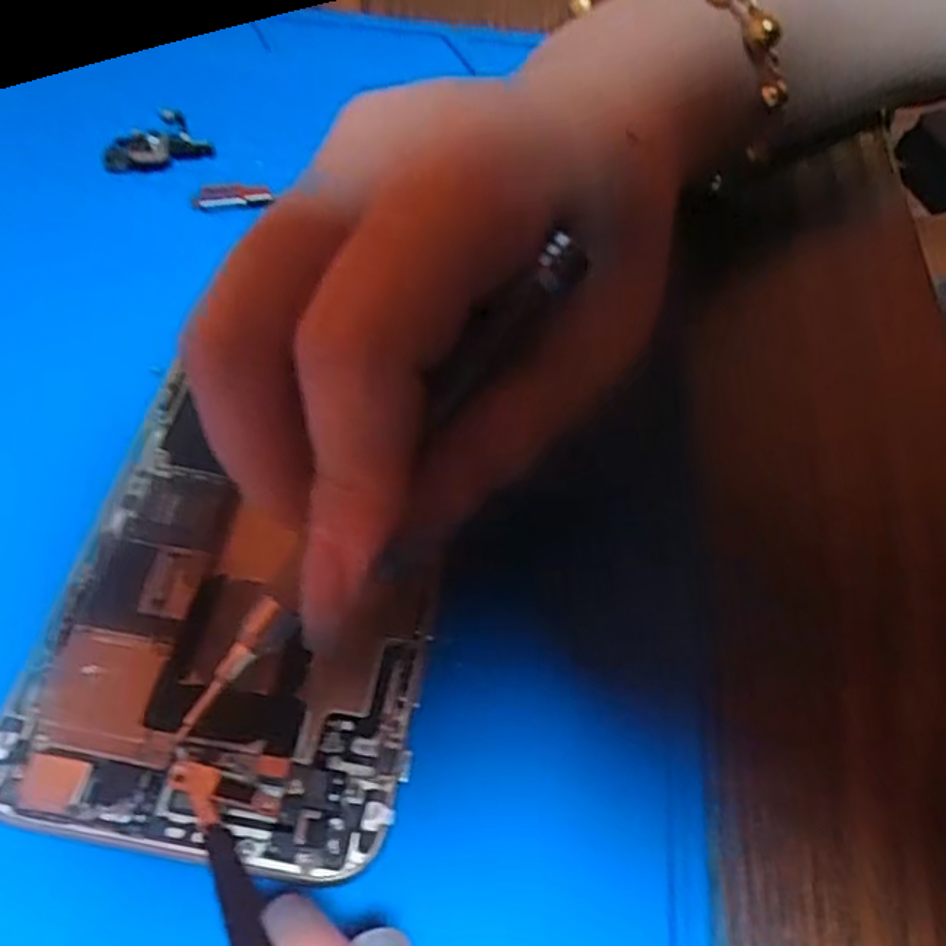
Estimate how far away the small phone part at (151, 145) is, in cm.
22.3
